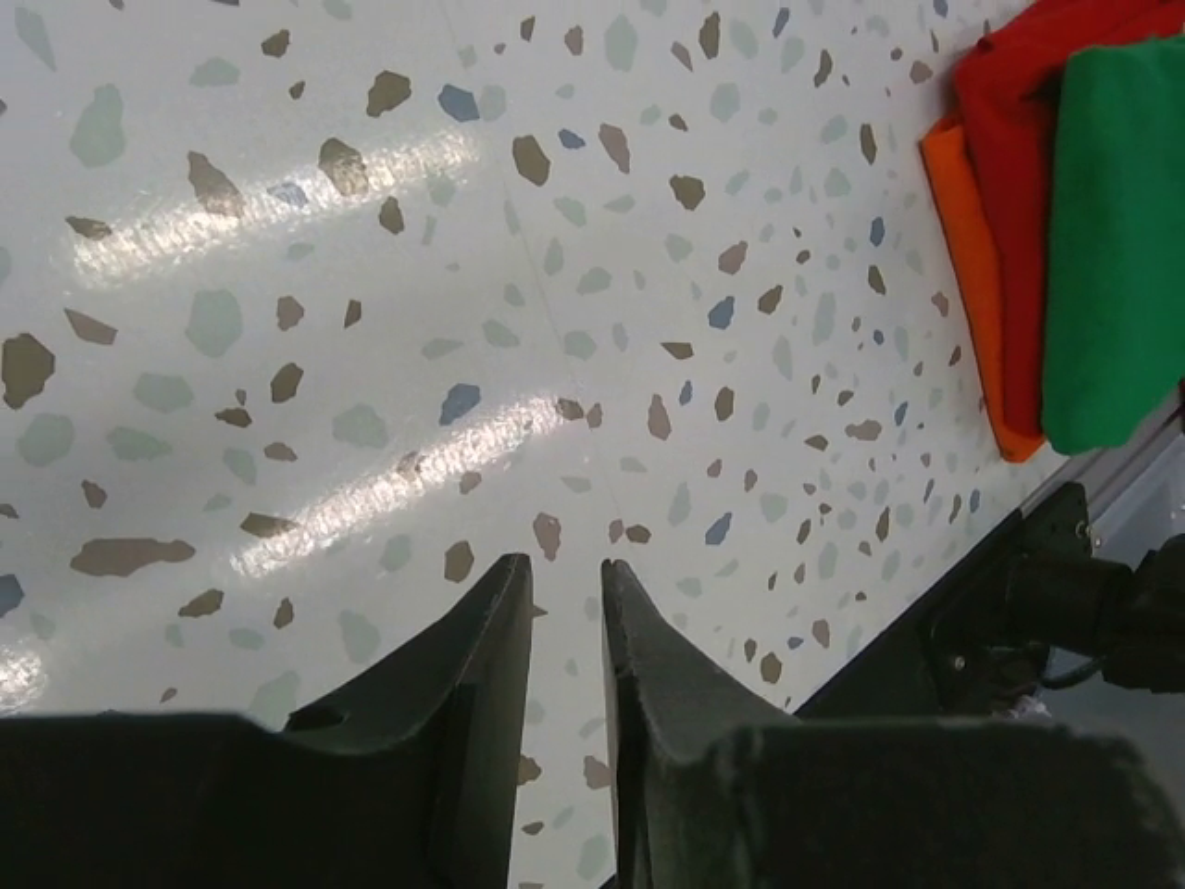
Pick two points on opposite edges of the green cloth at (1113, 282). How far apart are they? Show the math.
Physical span ≈ 21.4 cm
Endpoints: (1113, 49), (1113, 445)
Span in pixels = 445 − 49 = 396 px
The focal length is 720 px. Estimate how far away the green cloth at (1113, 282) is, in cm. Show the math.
Distance from the camera = focal length × physical span ÷ span in pixels = 720 × 21.4 ÷ 396 = 38.9 cm
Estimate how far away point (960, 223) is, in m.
0.411
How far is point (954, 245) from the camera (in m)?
0.421
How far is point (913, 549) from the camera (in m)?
0.439
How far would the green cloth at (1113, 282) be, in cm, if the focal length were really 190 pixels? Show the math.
Distance from the camera = focal length × physical span ÷ span in pixels = 190 × 21.4 ÷ 396 = 10.3 cm
